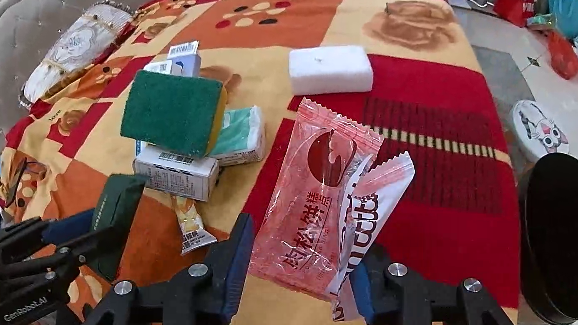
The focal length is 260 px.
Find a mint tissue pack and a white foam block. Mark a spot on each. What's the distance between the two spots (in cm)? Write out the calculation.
Mint tissue pack: pixel (242, 135), depth ≈ 22.7 cm
White foam block: pixel (330, 68), depth ≈ 25.2 cm
Difference in the image plane ≈ 10.9 cm
Depth difference = 25.2 − 22.7 = 2.5 cm
Straight-line distance = √(difference in the image plane² + depth difference²) = √(10.9² + 2.5²) = 11.2 cm
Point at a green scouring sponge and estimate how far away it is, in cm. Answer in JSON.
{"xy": [173, 110], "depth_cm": 20.6}
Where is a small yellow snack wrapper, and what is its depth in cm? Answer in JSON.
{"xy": [194, 227], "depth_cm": 19.1}
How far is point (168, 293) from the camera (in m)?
0.064
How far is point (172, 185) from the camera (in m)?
0.201
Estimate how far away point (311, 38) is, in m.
0.352
